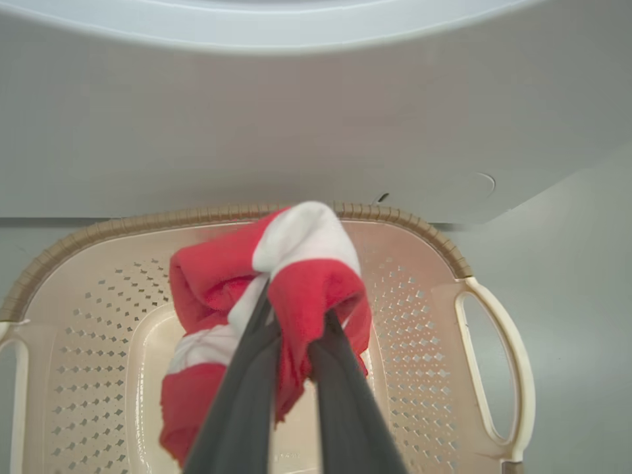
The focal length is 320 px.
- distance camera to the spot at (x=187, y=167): 218 mm
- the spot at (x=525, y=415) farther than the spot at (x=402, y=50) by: 21 mm
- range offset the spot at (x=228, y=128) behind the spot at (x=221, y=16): 57 mm
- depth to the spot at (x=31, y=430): 173 mm
